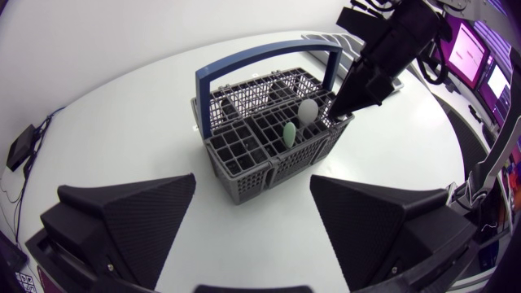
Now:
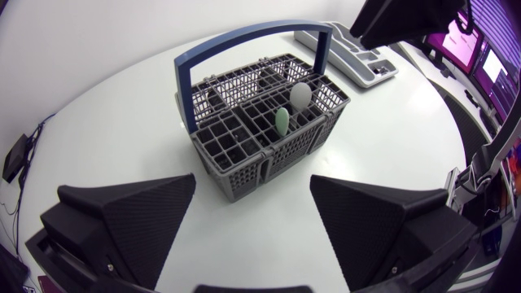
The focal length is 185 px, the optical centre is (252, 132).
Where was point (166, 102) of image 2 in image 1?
[179, 104]
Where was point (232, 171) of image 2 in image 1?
[241, 176]
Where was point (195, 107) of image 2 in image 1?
[210, 114]
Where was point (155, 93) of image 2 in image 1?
[167, 95]
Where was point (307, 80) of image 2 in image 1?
[315, 96]
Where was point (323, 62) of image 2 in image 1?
[332, 79]
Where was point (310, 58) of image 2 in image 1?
[320, 71]
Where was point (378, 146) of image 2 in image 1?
[378, 159]
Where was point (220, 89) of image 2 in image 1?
[233, 98]
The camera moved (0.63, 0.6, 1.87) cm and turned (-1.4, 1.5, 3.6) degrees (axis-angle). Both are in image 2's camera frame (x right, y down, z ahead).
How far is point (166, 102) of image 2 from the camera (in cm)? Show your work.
Same point in image 1: (179, 104)
Lens distortion: too large to triangulate
Estimated depth ≈ 40.0 cm
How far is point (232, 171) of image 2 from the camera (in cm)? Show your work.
Same point in image 1: (241, 176)
Lens distortion: small
Without the rotation = (241, 176) rotated by (1.4, -1.5, -3.6) degrees = (239, 172)
Shift in x = 239 - 232 = 7 px, too small to triangulate
Estimated depth ≈ 17.7 cm
